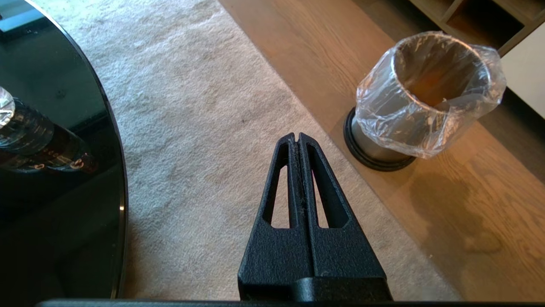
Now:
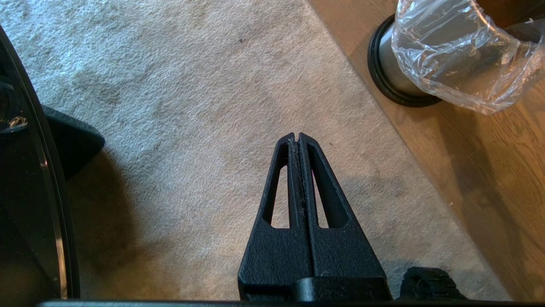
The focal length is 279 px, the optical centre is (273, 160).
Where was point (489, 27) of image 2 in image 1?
[415, 101]
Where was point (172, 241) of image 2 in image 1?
[171, 294]
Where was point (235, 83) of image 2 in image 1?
[237, 153]
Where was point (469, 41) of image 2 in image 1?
[404, 111]
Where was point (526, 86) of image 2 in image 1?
[448, 138]
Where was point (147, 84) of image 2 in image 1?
[165, 152]
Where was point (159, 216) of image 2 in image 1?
[162, 269]
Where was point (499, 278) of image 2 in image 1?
out of view
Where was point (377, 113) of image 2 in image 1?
[356, 176]
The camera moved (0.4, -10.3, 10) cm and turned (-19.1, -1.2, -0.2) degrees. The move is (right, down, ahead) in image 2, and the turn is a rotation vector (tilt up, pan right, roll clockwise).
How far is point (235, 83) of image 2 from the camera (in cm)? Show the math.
Match in image 1: (237, 153)
Lens distortion: small
Without the rotation = (237, 153) rotated by (19.1, 1.2, 0.2) degrees = (241, 55)
Parallax in y = 55 - 83 = -28 px
Pixels from centre = 55 - 160 = -105 px
Depth = (focal length × move down - pixels from centre × move ahead) / parallax = (279 × (-10.3) - (-105) × 10) / (-28) = (-2873.7 - (-1050)) / (-28) = -1823.7 / (-28) = 65.1 cm
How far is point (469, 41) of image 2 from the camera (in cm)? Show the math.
Match in image 1: (404, 111)
Lens distortion: small
Without the rotation = (404, 111) rotated by (19.1, 1.2, 0.2) degrees = (429, 4)
Parallax in x = 429 - 469 = -40 px
Pixels from centre = 429 - 273 = 156 px
Depth = (focal length × move right - pixels from centre × move ahead) / parallax = (279 × 0.4 - 156 × 10) / (-40) = (111.6 - 1560) / (-40) = -1448.4 / (-40) = 36.2 cm
